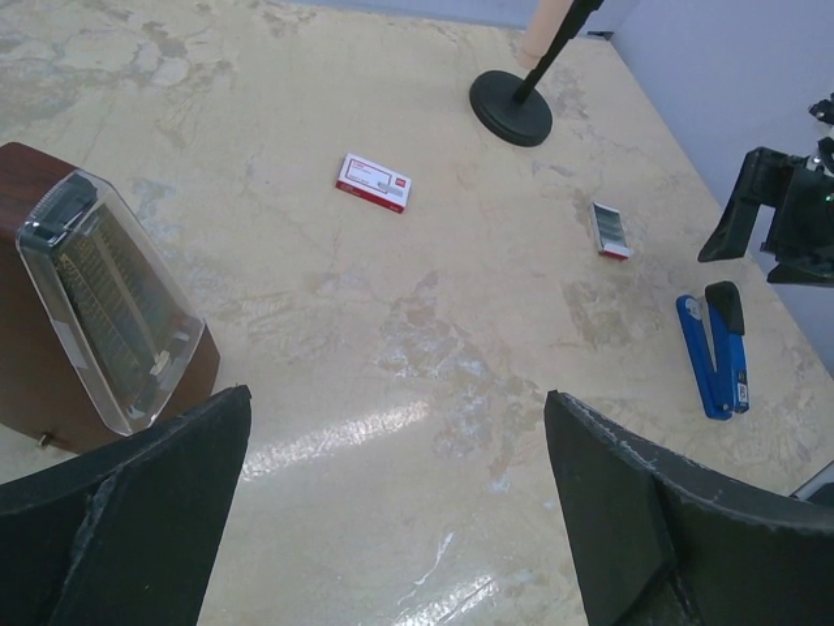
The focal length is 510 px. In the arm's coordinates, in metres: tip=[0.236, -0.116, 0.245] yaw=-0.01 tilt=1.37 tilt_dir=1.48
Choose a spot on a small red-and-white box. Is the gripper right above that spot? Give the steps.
Small red-and-white box: at (362, 179)
Where the gripper would land: (281, 513)
Offset right in the image ≈ 0.035 m
Offset up in the image ≈ 0.298 m
Image right, in the arm's axes = (cos(yaw), sin(yaw)) = (cos(-0.01), sin(-0.01)) = (1.000, -0.010)
Image up, in the arm's axes = (-sin(yaw), cos(yaw)) = (0.010, 1.000)
Move = offset right × image right + offset up × image up = 0.035 × (1.000, -0.010) + 0.298 × (0.010, 1.000) = (0.038, 0.298) m
Goal = tip + move = (0.236, -0.116) + (0.038, 0.298) = (0.274, 0.182) m
Length of the move = √(0.038² + 0.298²) = 0.300 m
Lined up (within 0.02 m)? 0.300 ≥ 0.02, so no
